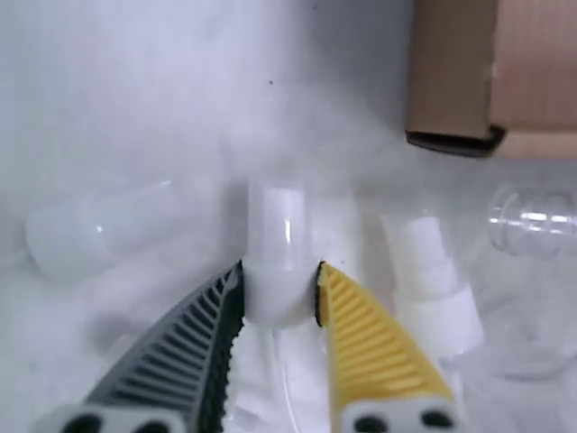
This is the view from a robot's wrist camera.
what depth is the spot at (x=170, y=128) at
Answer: 0.123 meters
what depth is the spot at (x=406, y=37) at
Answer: 0.121 meters
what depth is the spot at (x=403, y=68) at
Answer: 0.123 meters
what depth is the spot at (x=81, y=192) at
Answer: 0.126 meters
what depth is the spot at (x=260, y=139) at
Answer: 0.127 meters
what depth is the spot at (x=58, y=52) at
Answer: 0.114 meters
